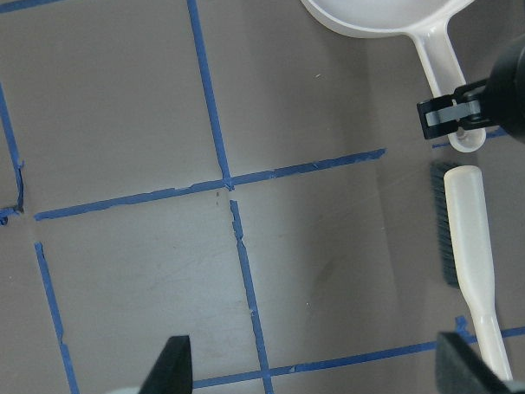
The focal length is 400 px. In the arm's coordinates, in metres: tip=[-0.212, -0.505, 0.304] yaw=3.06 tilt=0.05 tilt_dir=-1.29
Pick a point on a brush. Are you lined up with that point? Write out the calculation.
Brush: at (464, 242)
Spot straight below the gripper: (297, 231)
Offset right in the picture ≈ 0.170 m
Offset up in the picture ≈ -0.005 m
Picture right, in the arm's axes = (cos(yaw), sin(yaw)) = (cos(3.06), sin(3.06)) = (-0.997, 0.082)
Picture up, in the arm's axes = (-sin(yaw), cos(yaw)) = (-0.082, -0.997)
Move = offset right × picture right + offset up × picture up = 0.170 × (-0.997, 0.082) + (-0.005) × (-0.082, -0.997) = (-0.169, 0.019) m
Goal = tip + move = (-0.212, -0.505) + (-0.169, 0.019) = (-0.381, -0.486) m
Distance to move = √((-0.169)² + 0.019²) = 0.170 m
Lined up (within 0.02 m)? 0.170 ≥ 0.02, so no
